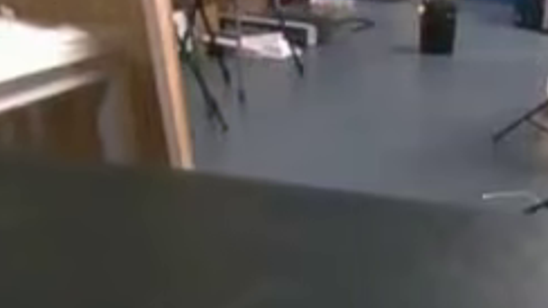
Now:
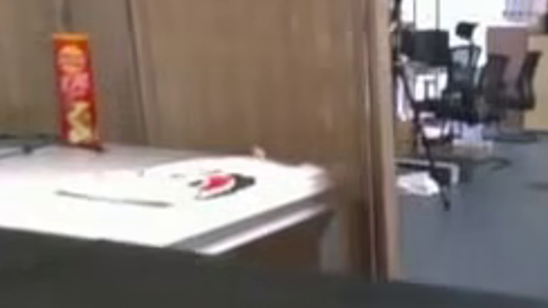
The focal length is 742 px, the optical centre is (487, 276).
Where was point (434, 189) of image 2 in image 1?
[288, 52]
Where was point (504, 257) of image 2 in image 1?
[356, 126]
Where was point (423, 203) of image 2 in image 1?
[276, 67]
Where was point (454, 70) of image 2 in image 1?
out of view
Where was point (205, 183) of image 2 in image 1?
out of view
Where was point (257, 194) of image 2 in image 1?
out of view
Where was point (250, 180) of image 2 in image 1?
out of view
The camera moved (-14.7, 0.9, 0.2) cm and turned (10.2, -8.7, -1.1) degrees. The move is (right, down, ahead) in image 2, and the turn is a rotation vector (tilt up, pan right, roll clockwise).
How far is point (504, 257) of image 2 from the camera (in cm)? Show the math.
In image 1: (356, 126)
Lens distortion: small
Corrected for the turn = (356, 126) rotated by (-10.2, 8.7, 1.1) degrees = (473, 260)
Shift in x = 473 - 504 = -31 px
Pixels from centre = 473 - 487 = -14 px
Depth = (focal length * move right - pixels from centre * move ahead) / shift = (742 * (-14.7) - (-14) * 0.2) / (-31) = (-10907.4 - (-2.8)) / (-31) = -10904.6 / (-31) = 351.8 cm
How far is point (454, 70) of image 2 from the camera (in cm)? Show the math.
In image 1: out of view, so can't triangulate
Depth ~ 639.0 cm
